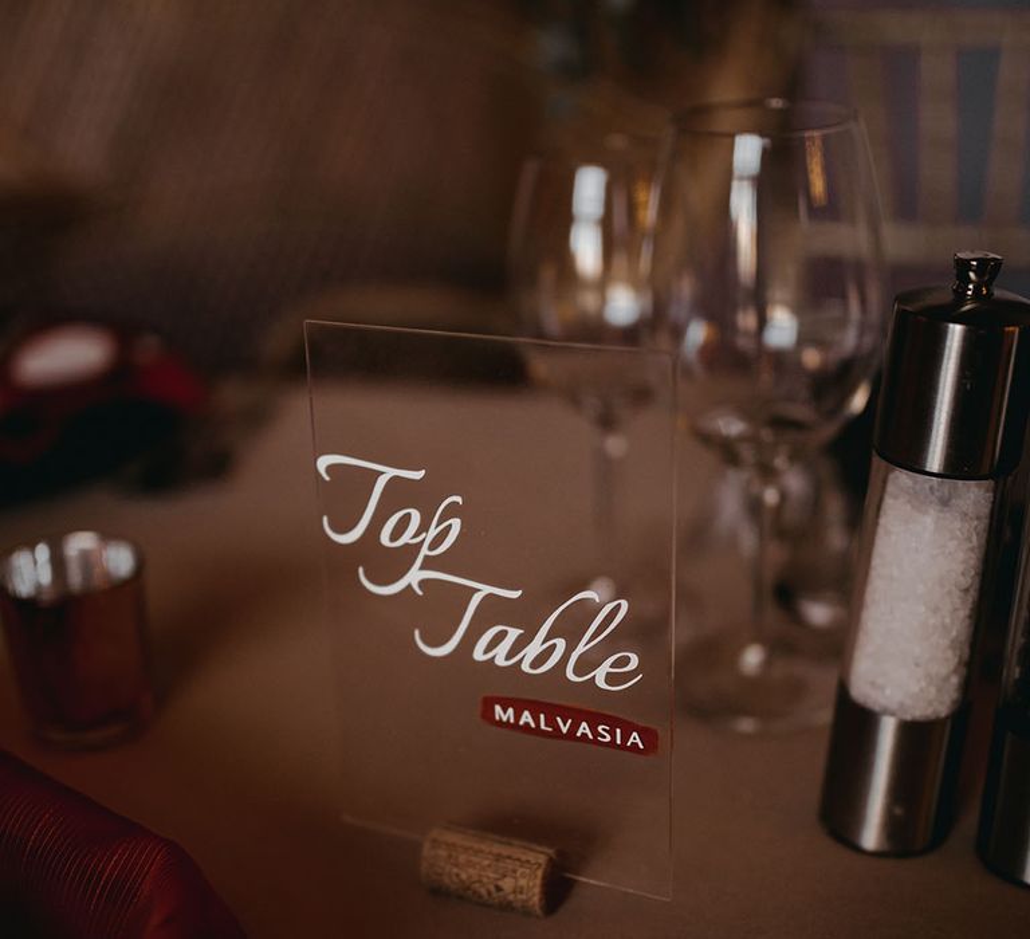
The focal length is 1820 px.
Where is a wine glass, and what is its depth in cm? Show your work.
Pixel: (767, 346)
Opposite edges: (757, 727), (773, 99)
Size in pixels = √((773 − 757)² + (727 − 99)²) = 628 px
Physical size ≈ 21.7 cm
Distance = focal length × physical size ÷ size in pixels = 1820 × 21.7 ÷ 628 = 62.9 cm
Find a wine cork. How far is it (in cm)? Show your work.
Pixel: (488, 869)
Opposite edges: (423, 852), (551, 887)
Size in pixels = √((551 − 423)² + (887 − 852)²) = 133 px
Physical size ≈ 3.9 cm
Distance = focal length × physical size ÷ size in pixels = 1820 × 3.9 ÷ 133 = 53.4 cm
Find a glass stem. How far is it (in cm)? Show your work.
Pixel: (763, 558)
Opposite edges: (755, 668), (766, 470)
Size in pixels = √((766 − 755)² + (668 − 470)²) = 198 px
Physical size ≈ 7.2 cm
Distance = focal length × physical size ÷ size in pixels = 1820 × 7.2 ÷ 198 = 66.2 cm
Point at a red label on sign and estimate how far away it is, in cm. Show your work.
Pixel: (569, 723)
Opposite edges: (480, 707), (657, 741)
Size in pixels = √((657 − 480)² + (741 − 707)²) = 180 px
Physical size ≈ 5.4 cm
Distance = focal length × physical size ÷ size in pixels = 1820 × 5.4 ÷ 180 = 54.6 cm
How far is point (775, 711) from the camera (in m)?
0.63
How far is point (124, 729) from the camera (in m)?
0.62
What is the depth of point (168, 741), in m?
0.62
